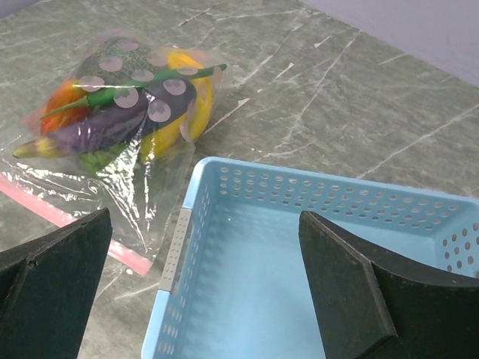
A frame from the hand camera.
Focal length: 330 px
What's the distance from the claw tips to the blue basket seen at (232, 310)?
0.23 m

